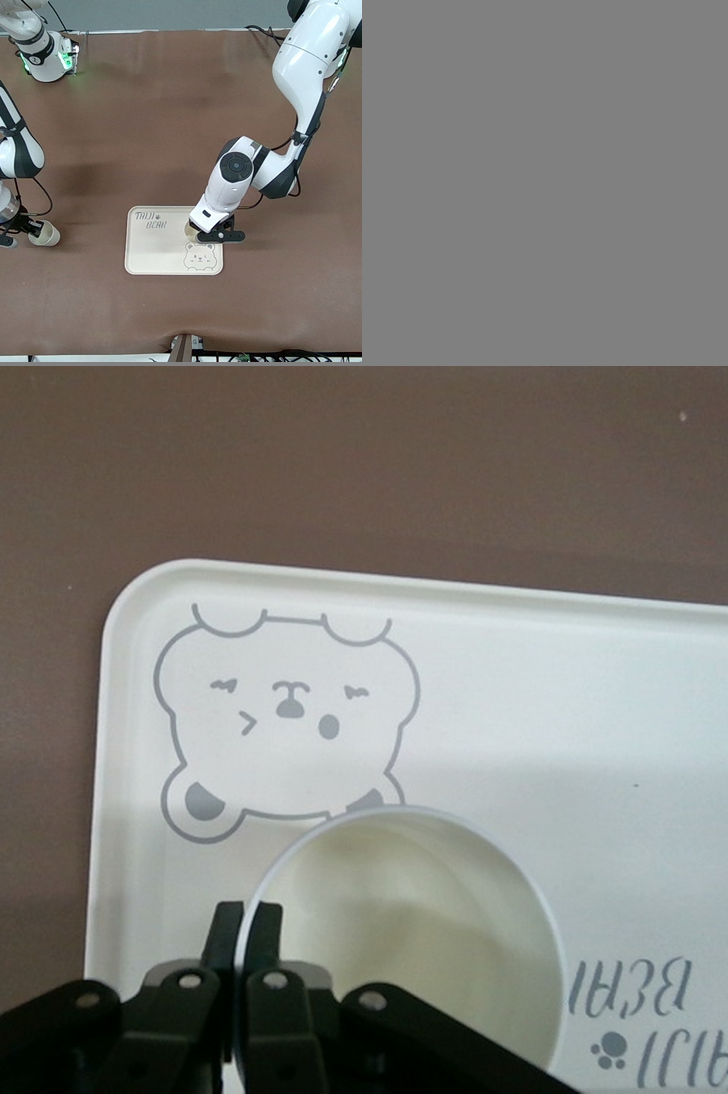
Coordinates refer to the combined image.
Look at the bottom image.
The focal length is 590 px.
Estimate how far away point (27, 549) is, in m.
0.220
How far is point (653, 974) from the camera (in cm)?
24.2
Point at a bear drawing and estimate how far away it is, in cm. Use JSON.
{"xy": [286, 724], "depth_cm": 22.6}
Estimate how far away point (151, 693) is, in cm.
21.9
